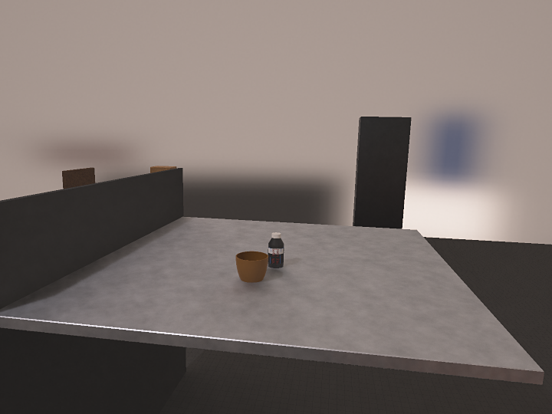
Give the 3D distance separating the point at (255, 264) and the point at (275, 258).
16 centimeters
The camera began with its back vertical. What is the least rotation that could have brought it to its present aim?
10 degrees
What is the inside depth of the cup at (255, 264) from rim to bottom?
7 centimeters
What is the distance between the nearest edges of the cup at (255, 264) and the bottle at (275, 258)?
7 centimeters
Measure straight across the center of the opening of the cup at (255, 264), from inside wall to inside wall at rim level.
9 centimeters
